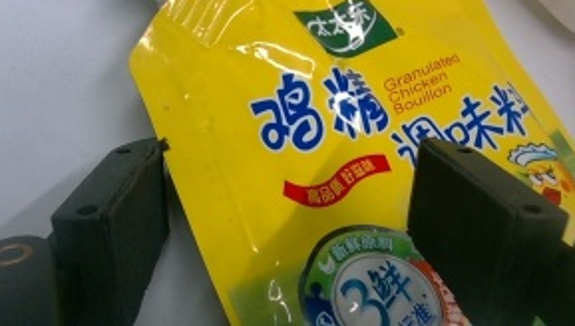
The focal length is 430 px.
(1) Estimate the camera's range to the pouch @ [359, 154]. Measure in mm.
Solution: In camera coordinates, the pouch @ [359, 154] has a depth of 122 millimetres.
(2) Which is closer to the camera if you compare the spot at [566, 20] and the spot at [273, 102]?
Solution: Weighing the spot at [566, 20] against the spot at [273, 102] for camera distance, the nearer is the spot at [273, 102].
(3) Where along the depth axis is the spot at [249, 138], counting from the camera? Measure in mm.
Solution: The spot at [249, 138] is at a depth of 106 millimetres.
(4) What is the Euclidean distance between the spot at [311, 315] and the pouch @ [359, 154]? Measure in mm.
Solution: The straight-line distance between the spot at [311, 315] and the pouch @ [359, 154] is 48 millimetres.
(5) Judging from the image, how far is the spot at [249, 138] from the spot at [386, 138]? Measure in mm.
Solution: The estimated distance from the spot at [386, 138] to the spot at [249, 138] is 45 millimetres.
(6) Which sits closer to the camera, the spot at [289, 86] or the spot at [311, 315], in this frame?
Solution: For the spot at [289, 86] versus the spot at [311, 315], closer to the camera is the spot at [311, 315].
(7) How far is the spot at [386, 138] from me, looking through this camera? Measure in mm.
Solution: The camera sees the spot at [386, 138] at a depth of 129 millimetres.
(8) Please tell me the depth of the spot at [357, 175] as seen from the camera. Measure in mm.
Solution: The estimated depth of the spot at [357, 175] from the camera is 118 millimetres.
